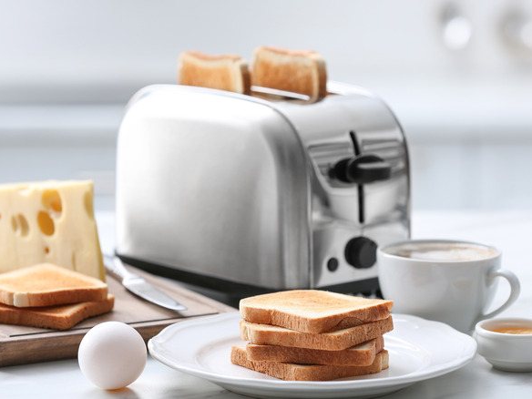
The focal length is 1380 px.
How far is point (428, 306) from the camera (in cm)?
100.5
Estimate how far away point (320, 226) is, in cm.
108.1
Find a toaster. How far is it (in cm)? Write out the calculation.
Pixel: (260, 189)
Opposite edges: (116, 183), (408, 194)
Size in pixels = √((408 - 116)² + (194 - 183)²) = 292 px
Physical size ≈ 23.8 cm
Distance = focal length · physical size / size in pixels = 1380 · 23.8 / 292 = 112.5 cm
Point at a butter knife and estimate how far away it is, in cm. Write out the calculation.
Pixel: (140, 284)
Opposite edges: (104, 260), (184, 310)
Size in pixels = √((184 - 104)² + (310 - 260)²) = 94 px
Physical size ≈ 7.6 cm
Distance = focal length · physical size / size in pixels = 1380 · 7.6 / 94 = 111.6 cm
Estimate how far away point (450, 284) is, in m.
1.00
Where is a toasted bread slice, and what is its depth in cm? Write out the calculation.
Pixel: (308, 369)
Opposite edges: (231, 360), (384, 369)
Size in pixels = √((384 - 231)² + (369 - 360)²) = 153 px
Physical size ≈ 9.8 cm
Distance = focal length · physical size / size in pixels = 1380 · 9.8 / 153 = 88.4 cm
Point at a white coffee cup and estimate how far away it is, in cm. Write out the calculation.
Pixel: (443, 280)
Opposite edges: (379, 271), (519, 292)
Size in pixels = √((519 - 379)² + (292 - 271)²) = 142 px
Physical size ≈ 10.4 cm
Distance = focal length · physical size / size in pixels = 1380 · 10.4 / 142 = 101.1 cm
